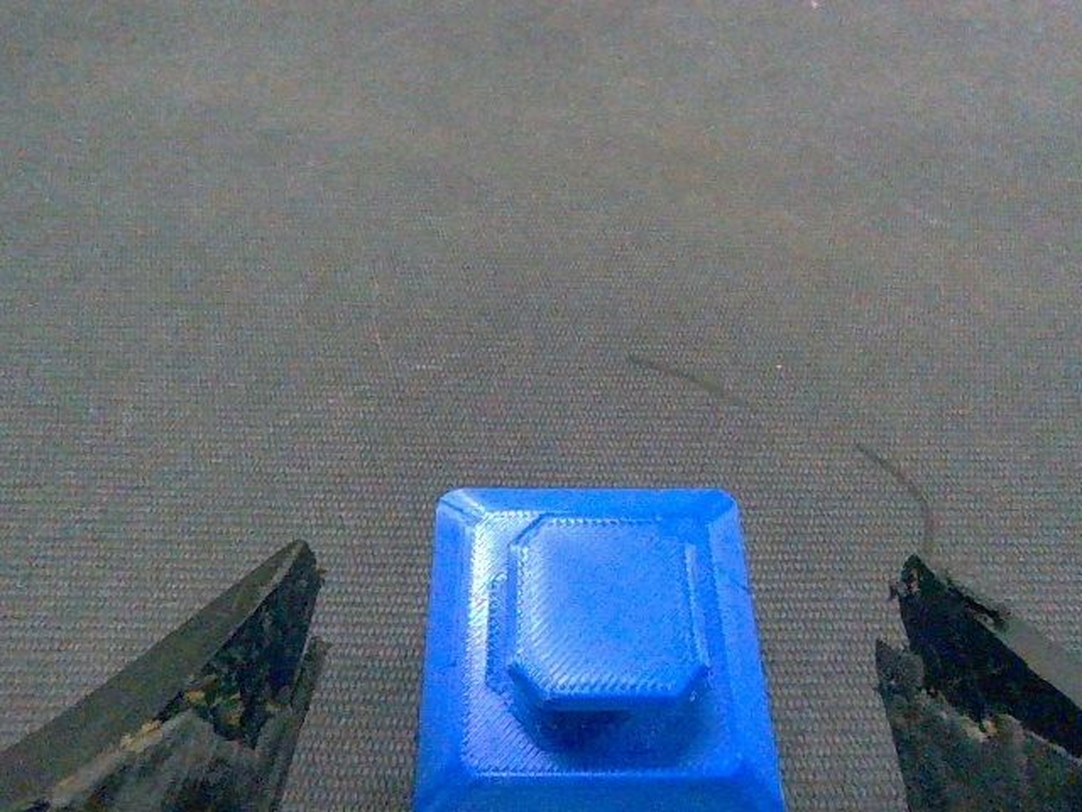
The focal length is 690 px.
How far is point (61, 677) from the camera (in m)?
0.148
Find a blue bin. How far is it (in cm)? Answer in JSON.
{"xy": [595, 684], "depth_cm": 6.9}
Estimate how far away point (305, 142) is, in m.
0.262
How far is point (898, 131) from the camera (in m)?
0.286
